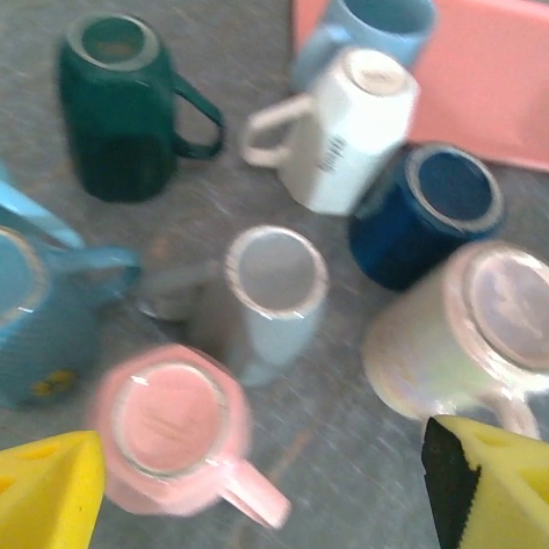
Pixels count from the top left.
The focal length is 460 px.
If the camera were pointing due south, would the pink mug at pixel [173, 439] be west or east of the grey mug at pixel [268, 288]?
East
Suppose a toss meant for the grey mug at pixel [268, 288] hit the pink mug at pixel [173, 439] instead. Did it go wide to the left or right of the target, as seen by the camera?
Left
Reading the image from its top edge downward, does the pink mug at pixel [173, 439] come after the grey mug at pixel [268, 288]?
Yes
